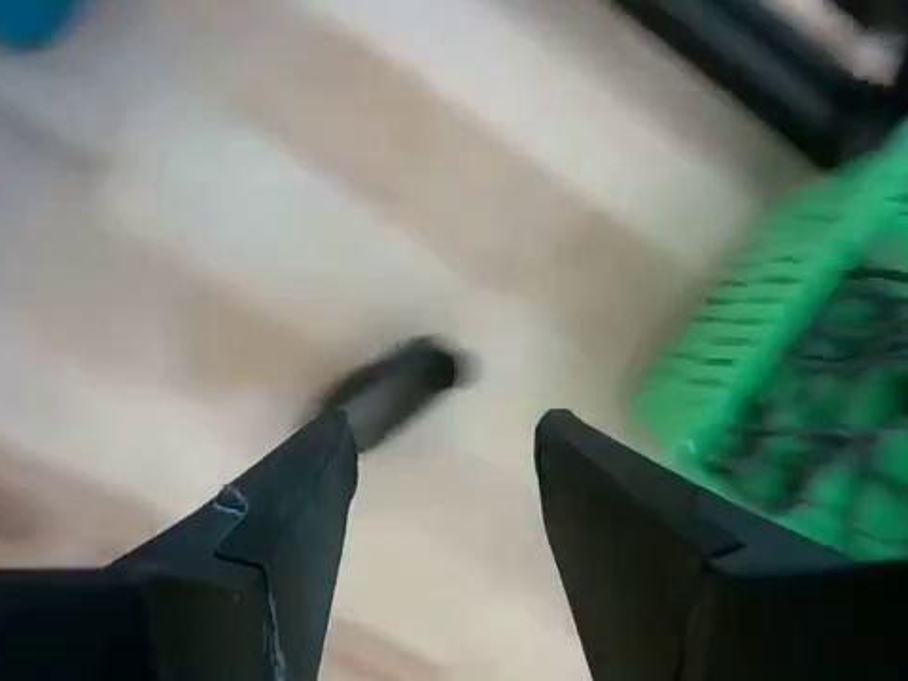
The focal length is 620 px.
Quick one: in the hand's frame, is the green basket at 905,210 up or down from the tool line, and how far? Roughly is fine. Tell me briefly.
Go 3 cm up.

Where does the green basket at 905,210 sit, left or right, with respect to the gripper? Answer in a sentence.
The side of the gripper that the green basket at 905,210 is on is the right.

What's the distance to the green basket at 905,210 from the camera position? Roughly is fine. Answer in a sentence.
From the lens, the green basket at 905,210 is about 17 cm away.

